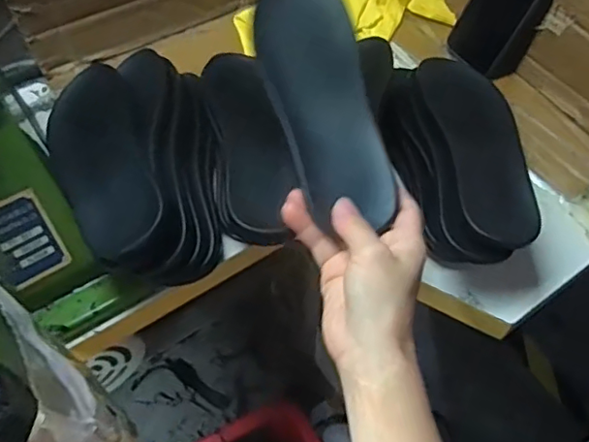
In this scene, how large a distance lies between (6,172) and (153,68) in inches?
7.69

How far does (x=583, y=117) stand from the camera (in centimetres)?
65.2

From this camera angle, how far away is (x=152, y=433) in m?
1.242

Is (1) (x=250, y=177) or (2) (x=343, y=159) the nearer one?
(2) (x=343, y=159)

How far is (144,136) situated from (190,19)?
0.303m

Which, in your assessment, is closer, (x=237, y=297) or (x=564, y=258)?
(x=564, y=258)

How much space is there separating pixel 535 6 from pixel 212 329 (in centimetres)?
86.3

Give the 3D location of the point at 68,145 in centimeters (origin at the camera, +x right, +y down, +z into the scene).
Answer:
(-20.6, -7.0, 51.4)

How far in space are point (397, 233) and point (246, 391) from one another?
3.118ft

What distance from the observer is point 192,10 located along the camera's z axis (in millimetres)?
729

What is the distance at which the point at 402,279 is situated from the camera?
35.1 centimetres

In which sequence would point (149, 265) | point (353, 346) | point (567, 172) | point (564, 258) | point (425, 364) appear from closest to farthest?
1. point (353, 346)
2. point (149, 265)
3. point (564, 258)
4. point (567, 172)
5. point (425, 364)

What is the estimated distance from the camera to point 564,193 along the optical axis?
60.9 cm

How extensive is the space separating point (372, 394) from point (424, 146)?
27.6 centimetres

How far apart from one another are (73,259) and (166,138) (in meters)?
0.135

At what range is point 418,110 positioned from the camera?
0.566m

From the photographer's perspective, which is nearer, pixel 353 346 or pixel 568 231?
pixel 353 346

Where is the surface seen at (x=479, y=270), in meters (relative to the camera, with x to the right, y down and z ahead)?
(0.178, 0.046, 0.539)

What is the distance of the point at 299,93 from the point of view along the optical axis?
1.422ft

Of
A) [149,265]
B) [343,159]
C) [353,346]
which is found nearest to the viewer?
[353,346]

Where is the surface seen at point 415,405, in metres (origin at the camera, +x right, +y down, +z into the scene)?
(0.073, 0.109, 0.345)

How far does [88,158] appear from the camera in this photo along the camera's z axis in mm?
490

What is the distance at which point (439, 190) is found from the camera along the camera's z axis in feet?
1.673
